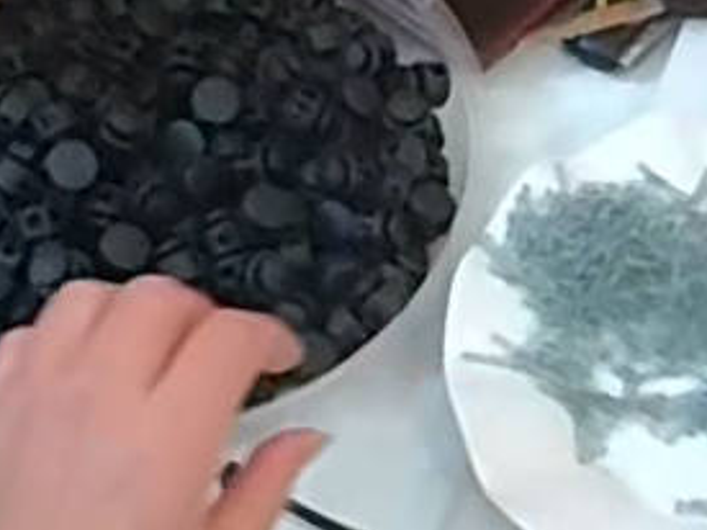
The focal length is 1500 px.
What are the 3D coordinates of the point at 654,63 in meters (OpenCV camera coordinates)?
(0.112, -0.075, 0.570)

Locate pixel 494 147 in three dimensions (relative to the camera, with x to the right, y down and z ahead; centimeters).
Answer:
(5.2, -4.3, 56.1)

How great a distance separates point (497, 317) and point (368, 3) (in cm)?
15.2

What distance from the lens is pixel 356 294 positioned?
0.48m

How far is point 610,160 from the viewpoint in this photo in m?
0.51

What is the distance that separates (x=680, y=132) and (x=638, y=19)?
0.07m

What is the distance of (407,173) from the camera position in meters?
0.51

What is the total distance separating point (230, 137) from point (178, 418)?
0.17 metres

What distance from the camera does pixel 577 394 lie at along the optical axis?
48.1cm

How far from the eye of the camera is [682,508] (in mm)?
459

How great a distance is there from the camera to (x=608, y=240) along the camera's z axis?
0.49 meters

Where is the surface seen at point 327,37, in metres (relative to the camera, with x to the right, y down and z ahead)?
(-0.009, -0.083, 0.556)

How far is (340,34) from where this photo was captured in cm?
55.8

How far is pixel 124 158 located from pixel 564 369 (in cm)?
16.3

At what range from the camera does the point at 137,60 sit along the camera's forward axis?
54.1cm

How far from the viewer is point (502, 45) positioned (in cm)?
55.2
